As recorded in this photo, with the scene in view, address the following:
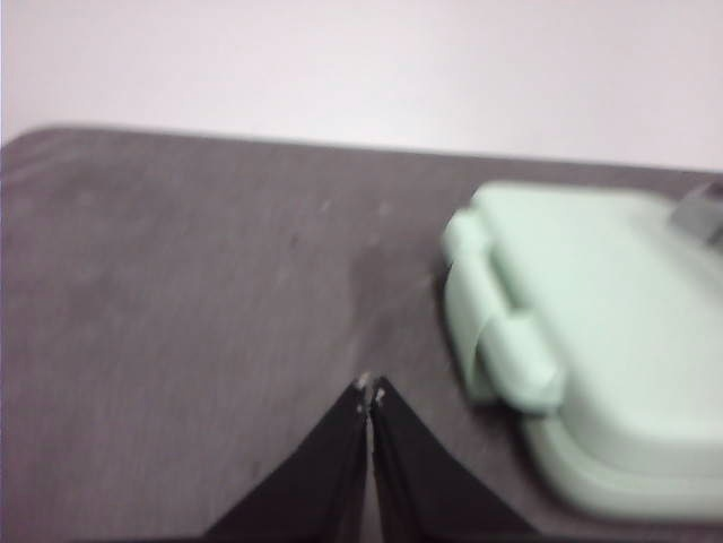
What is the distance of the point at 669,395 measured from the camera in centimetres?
22.1

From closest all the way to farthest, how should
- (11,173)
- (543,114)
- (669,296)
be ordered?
(669,296) < (11,173) < (543,114)

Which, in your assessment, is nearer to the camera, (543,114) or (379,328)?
(379,328)

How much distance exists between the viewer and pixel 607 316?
26.8 cm

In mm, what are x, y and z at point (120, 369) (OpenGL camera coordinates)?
(-157, -61, -324)

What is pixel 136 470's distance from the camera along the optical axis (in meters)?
0.267

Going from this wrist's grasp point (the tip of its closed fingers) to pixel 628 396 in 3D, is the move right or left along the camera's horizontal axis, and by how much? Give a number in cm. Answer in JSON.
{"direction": "right", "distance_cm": 10.9}

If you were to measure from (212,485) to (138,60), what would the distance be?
22.28 inches

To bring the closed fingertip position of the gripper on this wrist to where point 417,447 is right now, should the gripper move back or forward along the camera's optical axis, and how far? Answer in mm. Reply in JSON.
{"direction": "back", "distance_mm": 36}

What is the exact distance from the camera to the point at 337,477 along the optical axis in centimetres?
7.9

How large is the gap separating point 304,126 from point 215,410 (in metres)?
0.482

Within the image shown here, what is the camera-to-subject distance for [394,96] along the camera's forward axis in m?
0.683

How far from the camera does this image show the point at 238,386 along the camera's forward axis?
1.055ft

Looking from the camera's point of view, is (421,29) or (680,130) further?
(680,130)

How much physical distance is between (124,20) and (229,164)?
0.693 feet

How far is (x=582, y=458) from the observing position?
0.226m

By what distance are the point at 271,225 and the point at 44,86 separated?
395 mm

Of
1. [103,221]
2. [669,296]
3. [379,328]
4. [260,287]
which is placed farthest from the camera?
[103,221]

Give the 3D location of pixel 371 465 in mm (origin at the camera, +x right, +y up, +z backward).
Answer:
(0, -84, -224)

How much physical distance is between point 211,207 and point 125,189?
96mm

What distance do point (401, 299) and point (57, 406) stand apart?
243 mm

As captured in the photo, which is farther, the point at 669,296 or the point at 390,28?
the point at 390,28

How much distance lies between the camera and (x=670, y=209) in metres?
0.398

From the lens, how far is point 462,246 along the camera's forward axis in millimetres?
344

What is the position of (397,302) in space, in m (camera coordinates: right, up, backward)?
(0.022, -0.024, -0.409)

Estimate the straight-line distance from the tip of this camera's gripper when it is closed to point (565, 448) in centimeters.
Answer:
14.9

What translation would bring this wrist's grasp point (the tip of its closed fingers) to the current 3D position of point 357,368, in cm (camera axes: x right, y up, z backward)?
(-0.9, -3.5, -22.0)
